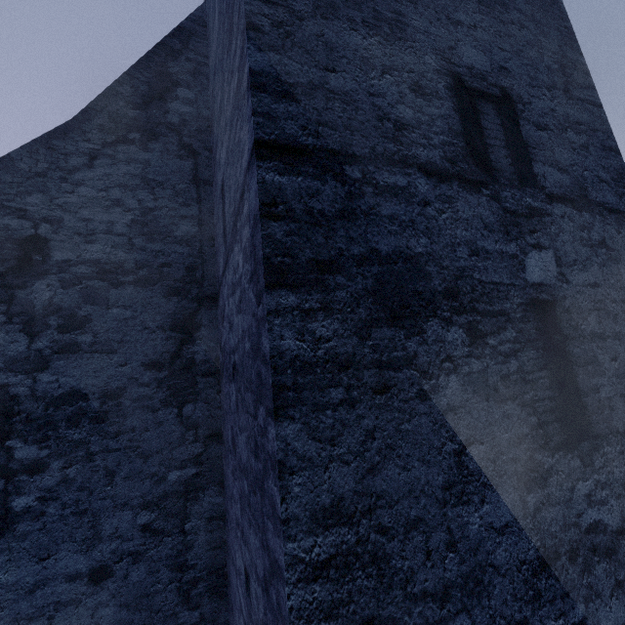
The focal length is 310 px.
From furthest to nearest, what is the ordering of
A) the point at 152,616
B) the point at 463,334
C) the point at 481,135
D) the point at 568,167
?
the point at 152,616
the point at 568,167
the point at 481,135
the point at 463,334

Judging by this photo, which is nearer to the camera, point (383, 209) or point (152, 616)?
point (383, 209)

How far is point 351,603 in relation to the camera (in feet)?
3.75

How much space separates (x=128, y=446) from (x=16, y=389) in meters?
1.14

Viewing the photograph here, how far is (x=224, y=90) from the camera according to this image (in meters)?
2.67

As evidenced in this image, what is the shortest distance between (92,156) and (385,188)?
3748 millimetres

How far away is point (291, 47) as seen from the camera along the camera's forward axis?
5.65ft

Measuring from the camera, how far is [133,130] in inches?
154

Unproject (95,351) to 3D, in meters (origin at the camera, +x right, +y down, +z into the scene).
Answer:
(-2.23, 0.40, 3.21)

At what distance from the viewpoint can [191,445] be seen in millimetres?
3287

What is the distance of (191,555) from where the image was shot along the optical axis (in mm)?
3053

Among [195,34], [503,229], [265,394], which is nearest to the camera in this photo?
[265,394]

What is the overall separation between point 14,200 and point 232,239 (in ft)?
9.21

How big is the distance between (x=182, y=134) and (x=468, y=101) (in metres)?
3.54

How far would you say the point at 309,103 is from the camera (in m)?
1.67

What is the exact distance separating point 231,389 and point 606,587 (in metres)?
2.44

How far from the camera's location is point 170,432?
10.7 feet

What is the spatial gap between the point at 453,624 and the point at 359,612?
1.43ft

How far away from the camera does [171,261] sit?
3695mm

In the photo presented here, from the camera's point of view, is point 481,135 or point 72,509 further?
point 72,509

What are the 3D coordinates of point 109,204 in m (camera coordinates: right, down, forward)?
(-2.34, -1.25, 3.61)

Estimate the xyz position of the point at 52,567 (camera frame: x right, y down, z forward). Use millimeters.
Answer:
(-2253, 2211, 2705)

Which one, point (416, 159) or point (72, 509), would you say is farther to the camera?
point (72, 509)
